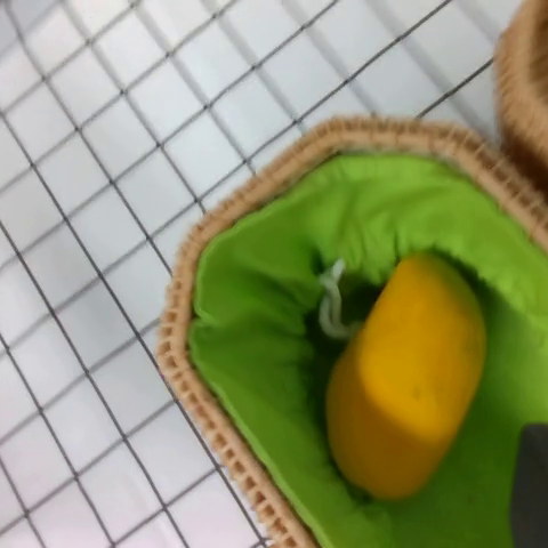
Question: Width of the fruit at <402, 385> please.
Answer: 61 mm.

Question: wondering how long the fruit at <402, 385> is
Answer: 107 mm.

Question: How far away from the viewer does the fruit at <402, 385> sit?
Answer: 303 mm.

